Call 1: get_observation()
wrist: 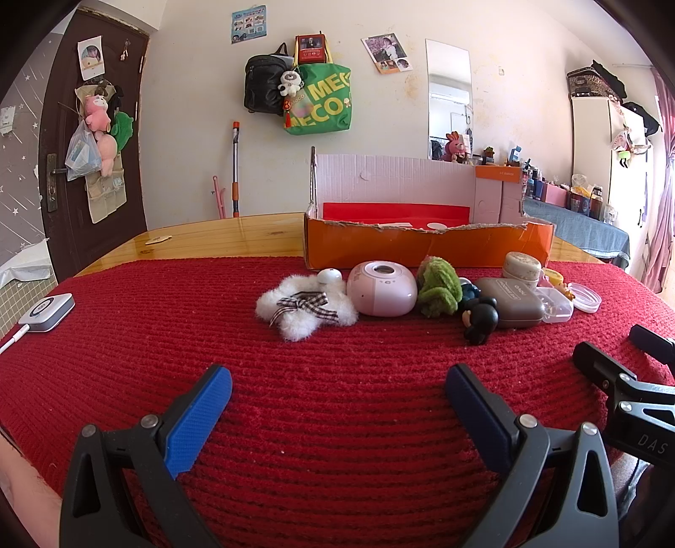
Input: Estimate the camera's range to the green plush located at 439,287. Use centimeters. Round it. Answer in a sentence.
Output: In this image, the depth of the green plush located at 439,287 is roughly 15 cm.
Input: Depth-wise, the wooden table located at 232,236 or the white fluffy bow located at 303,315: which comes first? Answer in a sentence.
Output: In this photo, of the wooden table located at 232,236 and the white fluffy bow located at 303,315, the one closer to the camera is the white fluffy bow.
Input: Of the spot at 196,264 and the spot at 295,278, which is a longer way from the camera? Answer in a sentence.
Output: Comparing the spot at 196,264 with the spot at 295,278, the object at greater depth is the spot at 196,264.
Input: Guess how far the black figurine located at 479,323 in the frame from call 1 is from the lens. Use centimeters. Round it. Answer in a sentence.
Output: The black figurine located at 479,323 in the frame from call 1 appears at a camera distance of 13 cm.
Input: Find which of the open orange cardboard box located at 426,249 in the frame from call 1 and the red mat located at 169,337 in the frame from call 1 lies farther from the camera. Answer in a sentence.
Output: Comparing the open orange cardboard box located at 426,249 in the frame from call 1 with the red mat located at 169,337 in the frame from call 1, the object at greater depth is the open orange cardboard box.
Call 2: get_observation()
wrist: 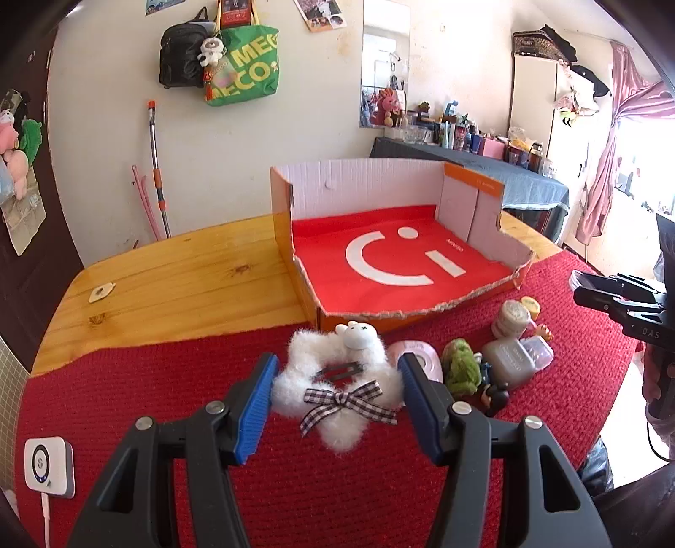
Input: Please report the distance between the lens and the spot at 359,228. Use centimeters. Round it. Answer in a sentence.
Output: The estimated depth of the spot at 359,228 from the camera is 38 cm.
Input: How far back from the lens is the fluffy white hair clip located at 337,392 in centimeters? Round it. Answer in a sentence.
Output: The distance between the camera and the fluffy white hair clip located at 337,392 comes out to 10 cm.
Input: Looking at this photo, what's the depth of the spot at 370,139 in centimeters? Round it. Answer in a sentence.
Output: From the lens, the spot at 370,139 is about 125 cm away.
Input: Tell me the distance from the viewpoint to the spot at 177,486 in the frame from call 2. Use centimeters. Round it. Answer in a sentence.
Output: The image puts the spot at 177,486 in the frame from call 2 at a depth of 11 cm.
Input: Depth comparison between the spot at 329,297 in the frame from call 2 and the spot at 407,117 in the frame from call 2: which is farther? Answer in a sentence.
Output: In terms of distance to the camera, between the spot at 329,297 in the frame from call 2 and the spot at 407,117 in the frame from call 2 the larger belongs to the spot at 407,117 in the frame from call 2.
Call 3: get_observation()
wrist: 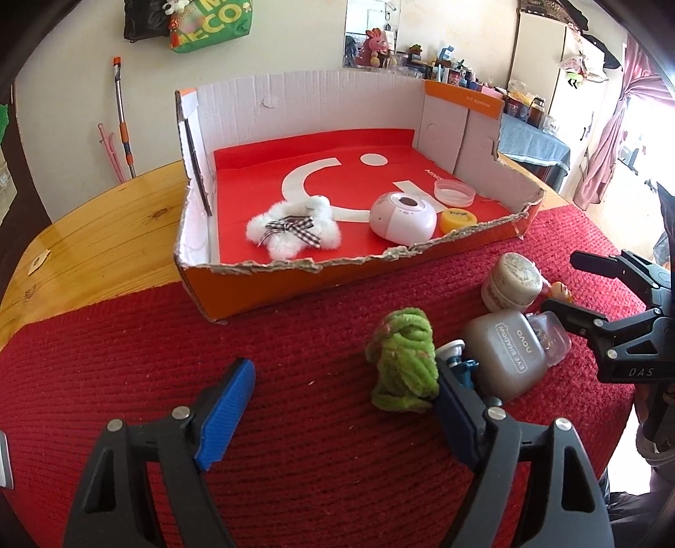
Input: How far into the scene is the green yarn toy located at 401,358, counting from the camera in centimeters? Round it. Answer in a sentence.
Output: In this image, the depth of the green yarn toy located at 401,358 is roughly 9 cm.
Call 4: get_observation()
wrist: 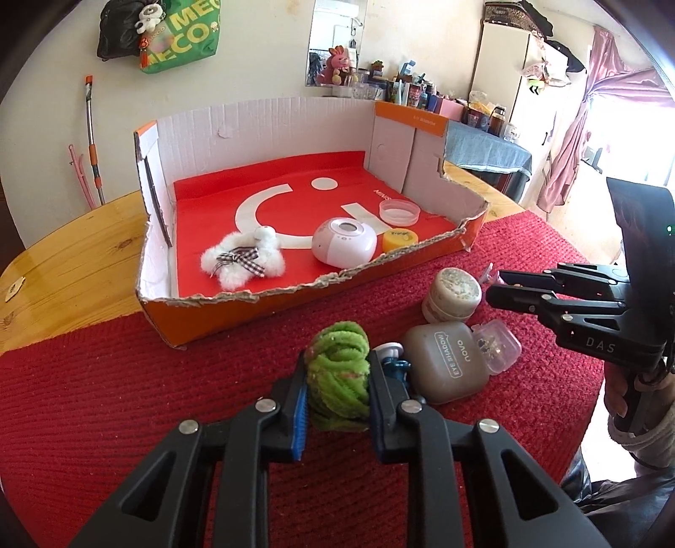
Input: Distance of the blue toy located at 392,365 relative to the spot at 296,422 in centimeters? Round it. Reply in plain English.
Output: Straight-line distance, the spot at 296,422 to the blue toy located at 392,365: 6 cm.
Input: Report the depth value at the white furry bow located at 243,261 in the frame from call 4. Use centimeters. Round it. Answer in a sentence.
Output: Along the camera's viewing axis, the white furry bow located at 243,261 in the frame from call 4 is 16 cm out.
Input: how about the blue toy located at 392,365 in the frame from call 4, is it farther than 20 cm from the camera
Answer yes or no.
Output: No.
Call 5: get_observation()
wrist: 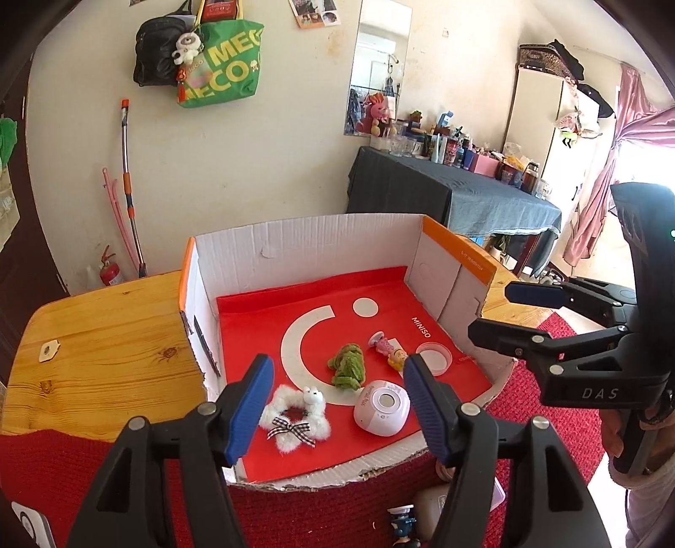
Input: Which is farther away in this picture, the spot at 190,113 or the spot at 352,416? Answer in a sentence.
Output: Of the spot at 190,113 and the spot at 352,416, the more distant from the viewpoint is the spot at 190,113.
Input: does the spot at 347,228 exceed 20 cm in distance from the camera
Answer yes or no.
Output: Yes.
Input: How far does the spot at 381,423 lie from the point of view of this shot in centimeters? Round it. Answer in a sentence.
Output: The z-distance from the camera to the spot at 381,423 is 19 cm.
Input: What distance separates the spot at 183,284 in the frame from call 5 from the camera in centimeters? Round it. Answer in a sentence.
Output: Along the camera's viewing axis, the spot at 183,284 in the frame from call 5 is 16 cm out.
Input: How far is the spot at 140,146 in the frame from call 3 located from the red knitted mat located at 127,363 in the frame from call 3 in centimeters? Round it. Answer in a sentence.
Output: In the real scene, the spot at 140,146 in the frame from call 3 and the red knitted mat located at 127,363 in the frame from call 3 are separated by 126 cm, point to point.
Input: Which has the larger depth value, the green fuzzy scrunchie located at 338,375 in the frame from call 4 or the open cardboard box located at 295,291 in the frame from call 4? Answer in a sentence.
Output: Of the green fuzzy scrunchie located at 338,375 in the frame from call 4 and the open cardboard box located at 295,291 in the frame from call 4, the one sitting further away is the open cardboard box.
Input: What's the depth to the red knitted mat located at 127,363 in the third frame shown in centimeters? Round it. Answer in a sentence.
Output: In camera coordinates, the red knitted mat located at 127,363 in the third frame shown has a depth of 11 cm.
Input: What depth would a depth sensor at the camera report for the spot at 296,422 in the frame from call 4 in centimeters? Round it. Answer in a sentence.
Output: Measured from the camera, the spot at 296,422 in the frame from call 4 is 8 cm away.
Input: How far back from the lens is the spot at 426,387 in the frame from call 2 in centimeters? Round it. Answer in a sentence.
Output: Along the camera's viewing axis, the spot at 426,387 in the frame from call 2 is 9 cm out.
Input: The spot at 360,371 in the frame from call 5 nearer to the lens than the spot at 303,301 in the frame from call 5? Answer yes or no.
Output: Yes.
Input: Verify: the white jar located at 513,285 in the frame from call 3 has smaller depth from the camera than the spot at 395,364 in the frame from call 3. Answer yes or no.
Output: No.
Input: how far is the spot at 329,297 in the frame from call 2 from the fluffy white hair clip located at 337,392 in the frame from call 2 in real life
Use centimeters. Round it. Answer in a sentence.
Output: The direct distance between the fluffy white hair clip located at 337,392 in the frame from call 2 and the spot at 329,297 in the frame from call 2 works out to 16 cm.
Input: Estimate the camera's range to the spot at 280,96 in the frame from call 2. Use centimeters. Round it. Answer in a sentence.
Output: The estimated depth of the spot at 280,96 in the frame from call 2 from the camera is 95 cm.
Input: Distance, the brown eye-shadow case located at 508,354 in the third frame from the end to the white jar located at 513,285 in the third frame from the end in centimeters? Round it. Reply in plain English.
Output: Straight-line distance, the brown eye-shadow case located at 508,354 in the third frame from the end to the white jar located at 513,285 in the third frame from the end: 4 cm.
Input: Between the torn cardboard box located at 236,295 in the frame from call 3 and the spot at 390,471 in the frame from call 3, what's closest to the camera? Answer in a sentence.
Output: The nearer to the camera, of the torn cardboard box located at 236,295 in the frame from call 3 and the spot at 390,471 in the frame from call 3, is the spot at 390,471 in the frame from call 3.
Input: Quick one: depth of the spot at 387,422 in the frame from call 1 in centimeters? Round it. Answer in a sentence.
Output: The distance from the camera to the spot at 387,422 in the frame from call 1 is 9 cm.
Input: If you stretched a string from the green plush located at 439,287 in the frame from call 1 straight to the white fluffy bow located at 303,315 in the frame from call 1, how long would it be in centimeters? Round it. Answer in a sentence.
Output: Measured point to point, the green plush located at 439,287 in the frame from call 1 and the white fluffy bow located at 303,315 in the frame from call 1 are 8 cm apart.
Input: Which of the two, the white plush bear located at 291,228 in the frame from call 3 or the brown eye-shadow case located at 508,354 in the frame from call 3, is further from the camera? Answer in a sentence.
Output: Of the white plush bear located at 291,228 in the frame from call 3 and the brown eye-shadow case located at 508,354 in the frame from call 3, the one farther from the camera is the white plush bear.
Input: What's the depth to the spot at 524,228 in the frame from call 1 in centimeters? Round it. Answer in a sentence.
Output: The image puts the spot at 524,228 in the frame from call 1 at a depth of 19 cm.
